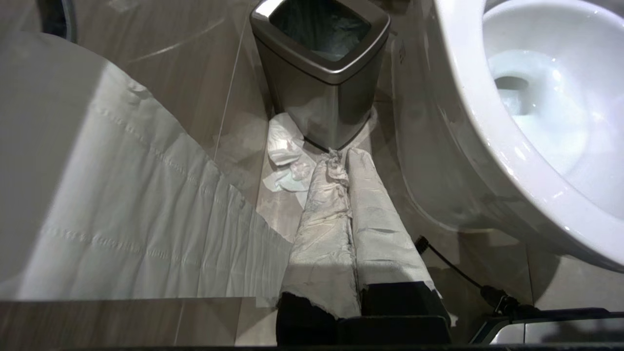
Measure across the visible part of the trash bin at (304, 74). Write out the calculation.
Physical size ≈ 22.5 cm
Endpoints: (265, 74), (378, 74)
Size in the image = 378 − 265 = 113 px
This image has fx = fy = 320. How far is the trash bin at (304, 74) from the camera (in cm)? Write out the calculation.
Distance from the camera = focal length × physical size / size in the image = 320 × 22.5 / 113 = 63.7 cm
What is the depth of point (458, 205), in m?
0.600
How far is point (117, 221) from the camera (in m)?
0.146
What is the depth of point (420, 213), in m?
0.724
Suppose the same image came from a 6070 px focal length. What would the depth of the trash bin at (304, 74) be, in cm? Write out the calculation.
Distance from the camera = focal length × physical size / size in the image = 6070 × 22.5 / 113 = 1208.6 cm
